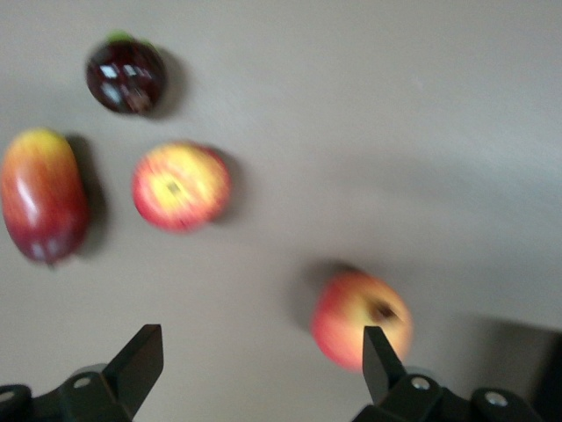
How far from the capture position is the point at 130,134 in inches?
12.35

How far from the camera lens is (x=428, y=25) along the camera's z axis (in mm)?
268

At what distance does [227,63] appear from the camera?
0.29 m

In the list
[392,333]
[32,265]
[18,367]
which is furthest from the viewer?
[18,367]

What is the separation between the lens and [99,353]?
1.213ft

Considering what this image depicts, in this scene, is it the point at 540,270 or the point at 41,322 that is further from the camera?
the point at 41,322

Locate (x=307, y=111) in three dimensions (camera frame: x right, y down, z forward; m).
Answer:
(0.021, -0.089, 0.292)

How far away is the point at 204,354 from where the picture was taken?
0.35m

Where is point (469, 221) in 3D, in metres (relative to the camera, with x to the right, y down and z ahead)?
(0.162, 0.006, 0.296)

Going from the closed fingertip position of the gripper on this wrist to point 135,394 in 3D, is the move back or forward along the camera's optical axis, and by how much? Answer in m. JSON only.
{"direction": "back", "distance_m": 0.040}

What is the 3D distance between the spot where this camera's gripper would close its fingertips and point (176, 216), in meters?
0.13

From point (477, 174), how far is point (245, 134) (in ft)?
0.66

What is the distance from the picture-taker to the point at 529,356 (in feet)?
1.03

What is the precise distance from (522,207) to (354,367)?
0.642 feet

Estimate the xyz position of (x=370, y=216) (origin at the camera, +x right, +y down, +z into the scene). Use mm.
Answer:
(77, 2, 304)

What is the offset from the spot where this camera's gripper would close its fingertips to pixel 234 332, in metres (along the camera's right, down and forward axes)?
(-0.039, 0.057, 0.180)

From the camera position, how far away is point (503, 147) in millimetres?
280

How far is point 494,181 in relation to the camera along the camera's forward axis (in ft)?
0.94

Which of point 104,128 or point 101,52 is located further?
point 104,128

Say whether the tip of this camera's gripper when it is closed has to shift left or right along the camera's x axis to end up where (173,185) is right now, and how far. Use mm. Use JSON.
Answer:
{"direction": "left", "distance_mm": 72}

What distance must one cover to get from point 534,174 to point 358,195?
14.6 cm

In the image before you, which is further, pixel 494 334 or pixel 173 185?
pixel 494 334

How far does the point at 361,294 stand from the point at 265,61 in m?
0.21

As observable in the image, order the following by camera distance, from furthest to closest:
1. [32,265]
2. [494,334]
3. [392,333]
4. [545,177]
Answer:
[32,265] > [494,334] > [545,177] > [392,333]

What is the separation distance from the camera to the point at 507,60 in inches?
10.50

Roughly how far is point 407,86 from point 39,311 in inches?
17.03
